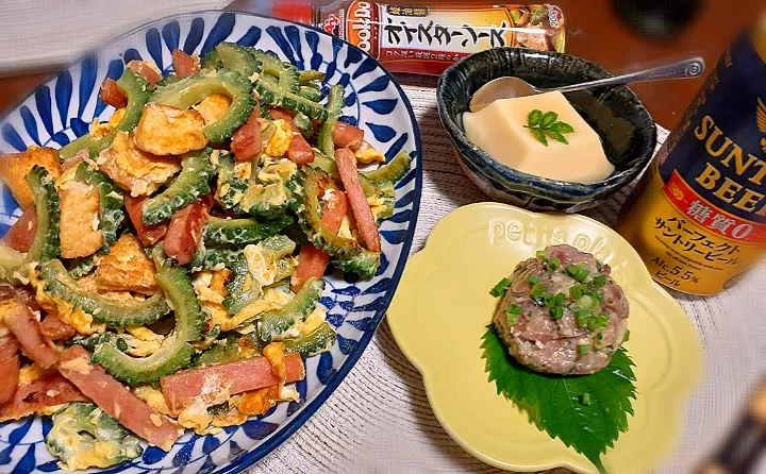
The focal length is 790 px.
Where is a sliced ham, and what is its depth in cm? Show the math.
Location: (226, 379)
Endpoints: (162, 391), (302, 365)
Size in the image = √((302 − 162)² + (391 − 365)²) = 142 px
Physical size ≈ 5.4 cm
Depth = focal length × physical size ÷ size in the image = 790 × 5.4 ÷ 142 = 30.0 cm
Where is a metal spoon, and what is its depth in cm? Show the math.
Location: (529, 89)
Endpoints: (471, 98), (703, 66)
Size in the image = √((703 − 471)² + (98 − 66)²) = 234 px
Physical size ≈ 11.8 cm
Depth = focal length × physical size ÷ size in the image = 790 × 11.8 ÷ 234 = 39.8 cm
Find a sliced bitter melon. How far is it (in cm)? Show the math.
Location: (99, 303)
Endpoints: (38, 277), (159, 319)
Size in the image = √((159 − 38)² + (319 − 277)²) = 128 px
Physical size ≈ 4.9 cm
Depth = focal length × physical size ÷ size in the image = 790 × 4.9 ÷ 128 = 30.2 cm
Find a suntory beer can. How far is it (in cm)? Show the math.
Location: (710, 181)
Endpoints: (676, 289), (765, 13)
Size in the image = √((765 − 676)² + (289 − 13)²) = 290 px
Physical size ≈ 12.0 cm
Depth = focal length × physical size ÷ size in the image = 790 × 12.0 ÷ 290 = 32.7 cm
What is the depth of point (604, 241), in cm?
36.6
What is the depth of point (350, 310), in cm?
33.2
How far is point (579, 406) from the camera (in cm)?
31.7
